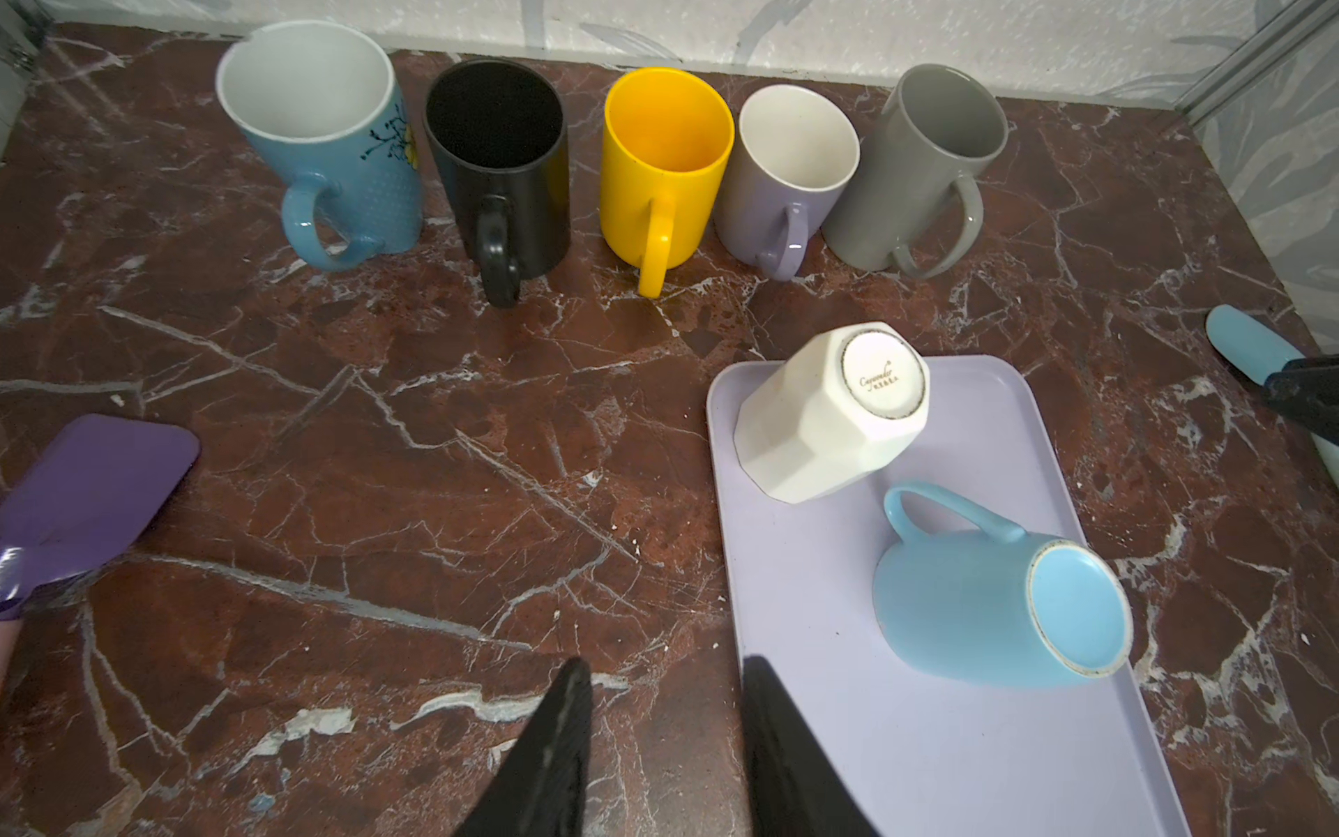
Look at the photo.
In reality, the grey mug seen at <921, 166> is 8.8 cm wide.
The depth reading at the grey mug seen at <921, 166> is 30.9 cm.
